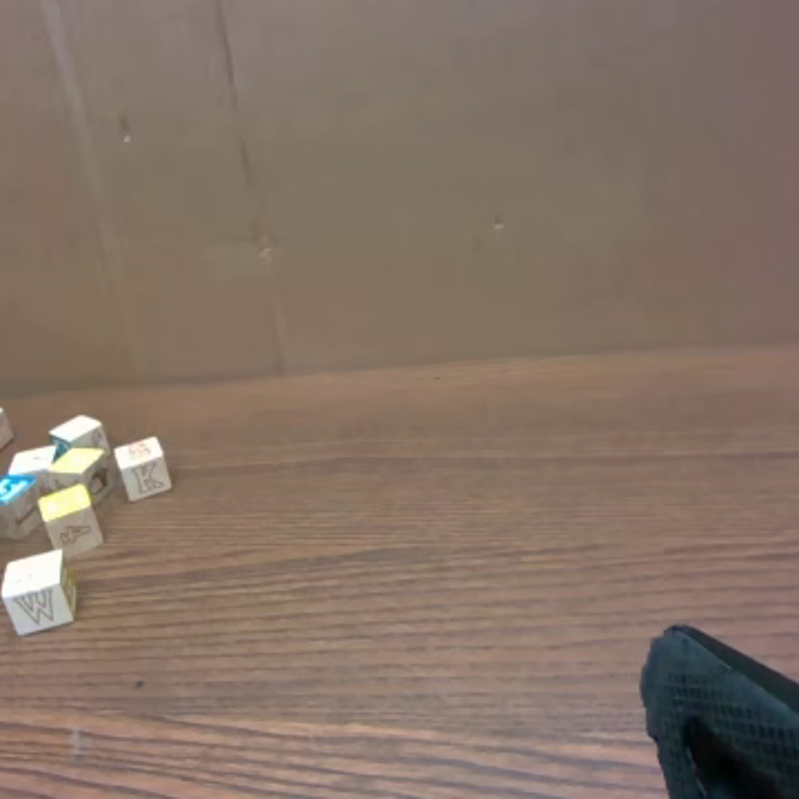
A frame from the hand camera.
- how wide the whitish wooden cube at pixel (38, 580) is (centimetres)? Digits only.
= 3.6
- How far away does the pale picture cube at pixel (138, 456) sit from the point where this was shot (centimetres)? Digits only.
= 49.4
